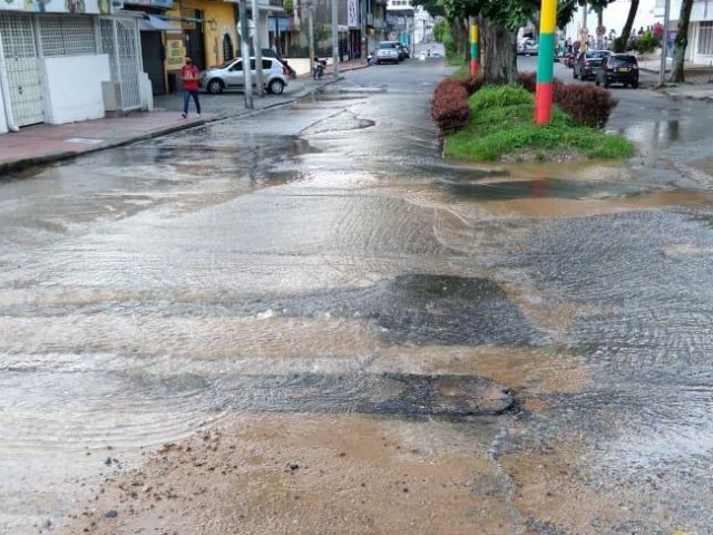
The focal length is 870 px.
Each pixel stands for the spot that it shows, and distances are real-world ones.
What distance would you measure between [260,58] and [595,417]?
3240 cm

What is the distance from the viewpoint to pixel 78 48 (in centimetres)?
2523

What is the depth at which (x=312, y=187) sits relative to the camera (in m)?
13.0

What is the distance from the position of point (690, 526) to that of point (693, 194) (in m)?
8.98

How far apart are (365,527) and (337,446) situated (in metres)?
0.81

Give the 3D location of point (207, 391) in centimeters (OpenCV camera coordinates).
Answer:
(-92, 77, 537)

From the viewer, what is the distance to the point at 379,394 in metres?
5.30

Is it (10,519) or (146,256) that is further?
(146,256)

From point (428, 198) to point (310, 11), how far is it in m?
39.6

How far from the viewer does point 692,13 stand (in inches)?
2088

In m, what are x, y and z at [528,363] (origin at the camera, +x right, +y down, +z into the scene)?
(1.15, 0.64, 5.81)

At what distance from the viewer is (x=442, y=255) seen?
8.72m

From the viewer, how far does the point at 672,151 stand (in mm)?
17106

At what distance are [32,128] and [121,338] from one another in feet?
57.2

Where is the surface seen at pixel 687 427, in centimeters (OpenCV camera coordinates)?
(184, 89, 483)

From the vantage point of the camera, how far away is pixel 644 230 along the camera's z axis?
973 centimetres

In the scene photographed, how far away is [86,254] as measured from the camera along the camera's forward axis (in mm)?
8972

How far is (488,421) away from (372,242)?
453cm

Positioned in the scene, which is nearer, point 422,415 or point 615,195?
point 422,415

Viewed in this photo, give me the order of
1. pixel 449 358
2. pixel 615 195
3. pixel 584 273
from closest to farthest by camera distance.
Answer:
pixel 449 358 < pixel 584 273 < pixel 615 195

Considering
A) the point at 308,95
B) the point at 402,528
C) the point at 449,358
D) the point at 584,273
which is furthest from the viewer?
the point at 308,95

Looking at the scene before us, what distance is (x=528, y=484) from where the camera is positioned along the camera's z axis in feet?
13.9
